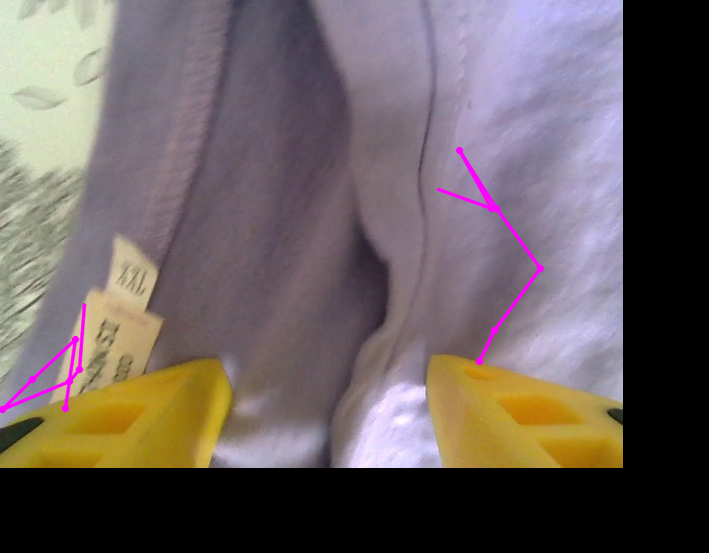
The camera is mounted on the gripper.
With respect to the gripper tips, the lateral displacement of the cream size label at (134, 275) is 4.0 cm left.
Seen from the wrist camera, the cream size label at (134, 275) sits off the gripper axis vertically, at 2.9 cm up.
